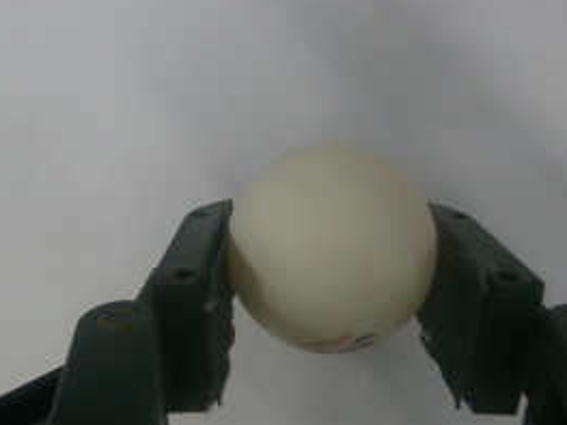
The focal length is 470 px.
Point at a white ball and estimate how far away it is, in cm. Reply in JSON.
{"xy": [333, 249], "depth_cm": 8.0}
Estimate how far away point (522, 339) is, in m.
0.072
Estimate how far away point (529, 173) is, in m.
0.160
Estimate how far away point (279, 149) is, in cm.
16.1
